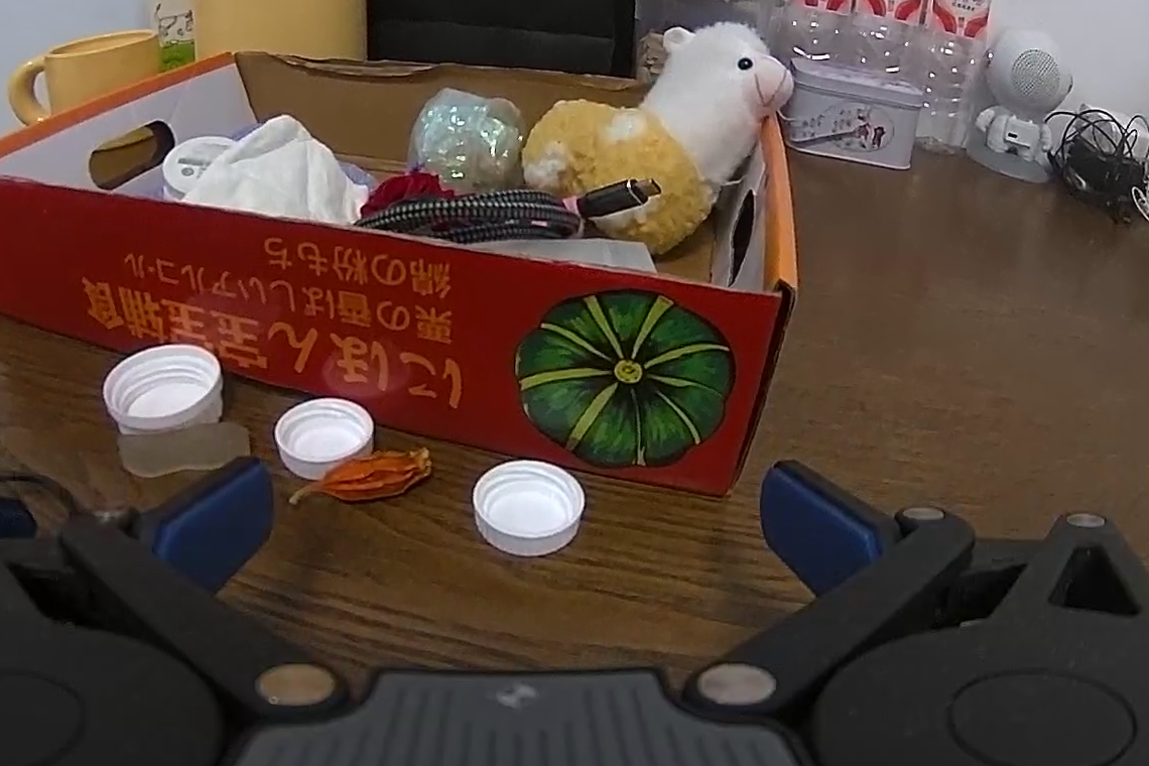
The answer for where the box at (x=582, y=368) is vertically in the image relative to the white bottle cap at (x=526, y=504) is up.
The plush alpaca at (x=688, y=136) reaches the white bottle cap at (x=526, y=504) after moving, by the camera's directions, 2.9 inches to the left, 4.9 inches down and 4.9 inches back.
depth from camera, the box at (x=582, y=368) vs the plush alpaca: closer
